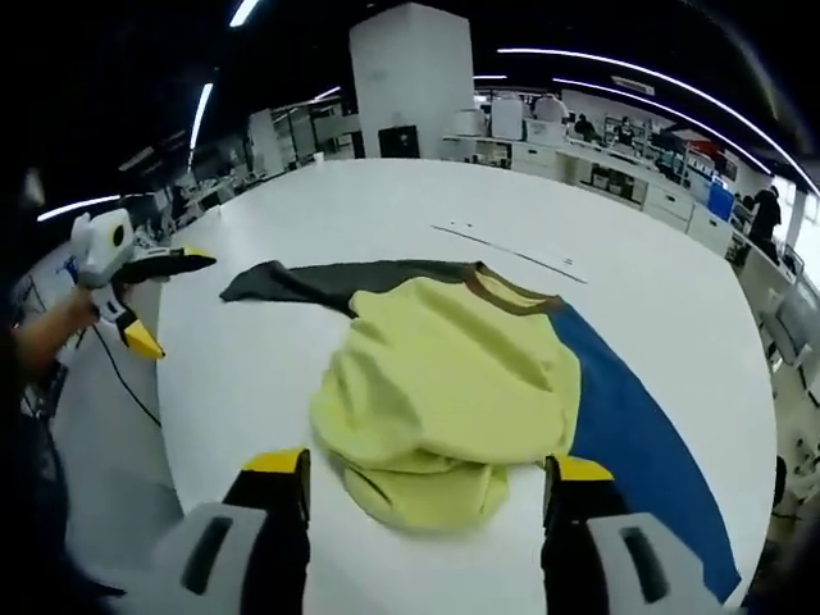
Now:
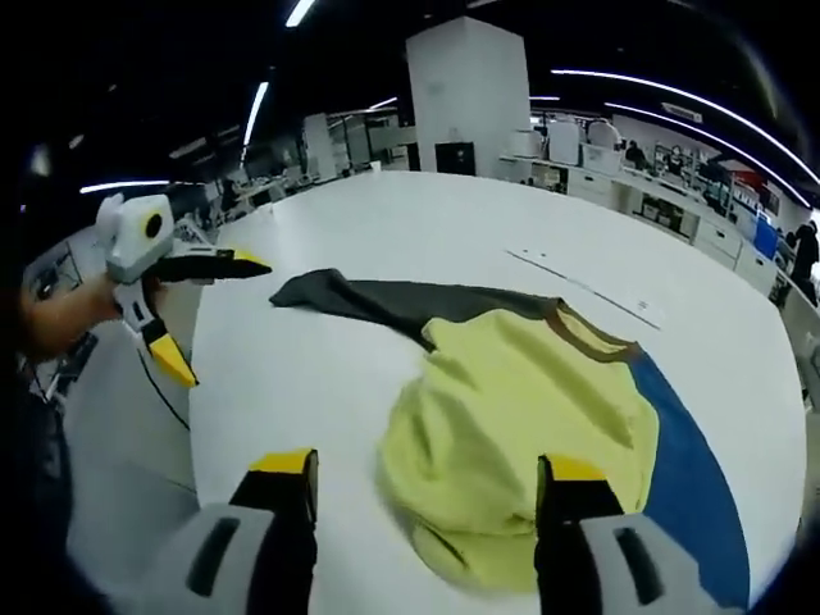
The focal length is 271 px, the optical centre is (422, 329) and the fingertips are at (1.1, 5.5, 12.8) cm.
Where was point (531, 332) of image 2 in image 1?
[449, 295]
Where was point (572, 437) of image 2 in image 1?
[486, 386]
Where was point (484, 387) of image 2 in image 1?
[397, 344]
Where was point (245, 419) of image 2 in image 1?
[205, 405]
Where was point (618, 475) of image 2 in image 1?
[535, 417]
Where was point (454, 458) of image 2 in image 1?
[371, 408]
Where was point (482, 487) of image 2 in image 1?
[396, 430]
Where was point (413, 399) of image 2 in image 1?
[337, 362]
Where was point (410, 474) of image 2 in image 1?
[337, 426]
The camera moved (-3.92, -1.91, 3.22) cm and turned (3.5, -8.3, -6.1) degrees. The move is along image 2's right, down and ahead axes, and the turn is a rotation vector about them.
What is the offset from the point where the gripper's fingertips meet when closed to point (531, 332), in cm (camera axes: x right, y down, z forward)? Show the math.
In image 1: (449, 295)
Lens distortion: too large to triangulate
Depth ≈ 27.8 cm
Right of the camera ≈ 11.7 cm
Down from the camera ≈ 0.3 cm
From the fingertips = (right, down, depth) − fingertips = (11.7, 0.3, 27.8) − (1.1, 5.5, 12.8) = (10.6, -5.2, 15.0) cm
Between the fingers? no
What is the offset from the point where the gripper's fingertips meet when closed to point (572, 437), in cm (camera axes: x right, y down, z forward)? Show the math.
In image 1: (486, 386)
Lens distortion: too large to triangulate
Depth ≈ 18.7 cm
Right of the camera ≈ 12.3 cm
Down from the camera ≈ 8.9 cm
From the fingertips = (right, down, depth) − fingertips = (12.3, 8.9, 18.7) − (1.1, 5.5, 12.8) = (11.2, 3.4, 5.9) cm
Between the fingers? no
